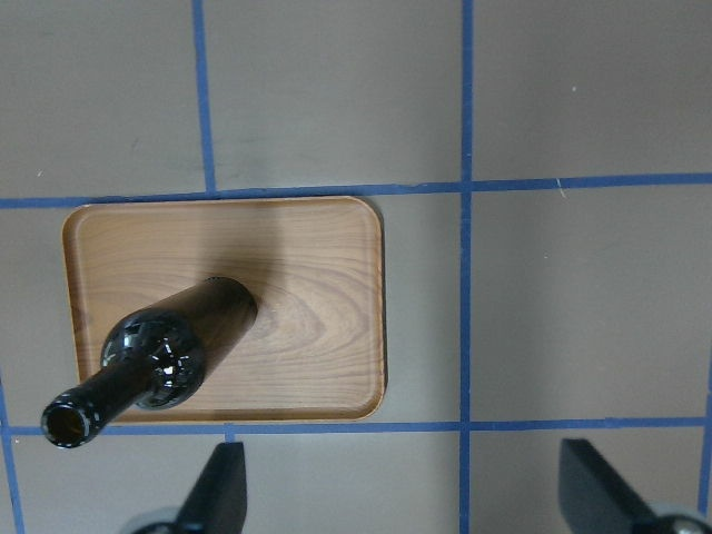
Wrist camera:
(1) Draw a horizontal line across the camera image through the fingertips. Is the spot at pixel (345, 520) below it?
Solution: yes
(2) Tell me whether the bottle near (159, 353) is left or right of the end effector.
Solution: left
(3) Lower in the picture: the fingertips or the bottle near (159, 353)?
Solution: the fingertips
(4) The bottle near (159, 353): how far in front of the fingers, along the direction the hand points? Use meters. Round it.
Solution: about 0.18 m
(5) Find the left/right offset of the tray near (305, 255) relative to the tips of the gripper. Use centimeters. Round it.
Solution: left: 6 cm
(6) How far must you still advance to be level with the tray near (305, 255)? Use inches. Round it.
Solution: about 13 in
